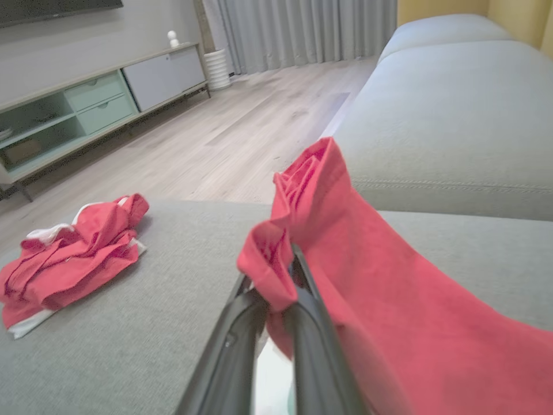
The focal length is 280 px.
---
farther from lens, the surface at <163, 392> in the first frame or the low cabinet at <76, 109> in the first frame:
the low cabinet at <76, 109> in the first frame
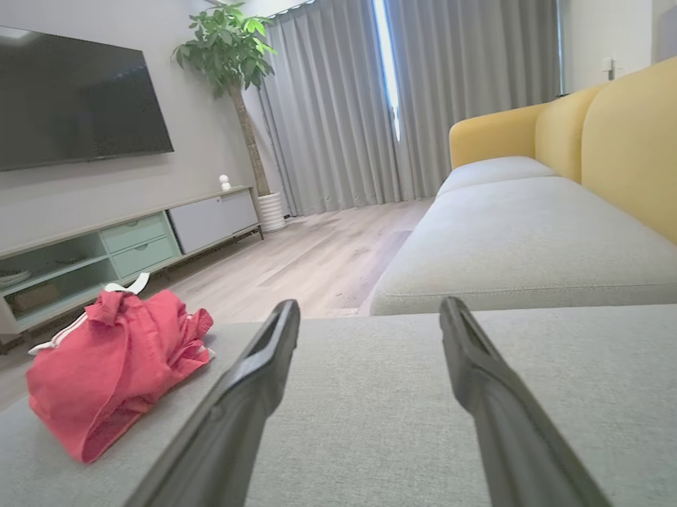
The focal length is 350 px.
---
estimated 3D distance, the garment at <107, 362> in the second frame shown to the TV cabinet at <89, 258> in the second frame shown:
206 cm
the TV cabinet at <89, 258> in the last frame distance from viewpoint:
205 cm
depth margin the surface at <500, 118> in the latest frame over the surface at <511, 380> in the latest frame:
240 cm
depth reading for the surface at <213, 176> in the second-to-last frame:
139 cm
